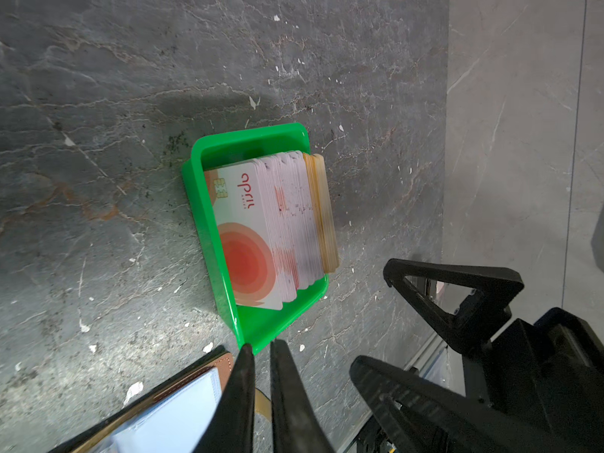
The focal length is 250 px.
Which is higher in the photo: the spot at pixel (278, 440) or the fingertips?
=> the fingertips
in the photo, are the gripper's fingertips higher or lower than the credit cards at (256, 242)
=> lower
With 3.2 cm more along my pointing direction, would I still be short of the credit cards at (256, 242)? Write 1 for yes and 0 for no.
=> 1
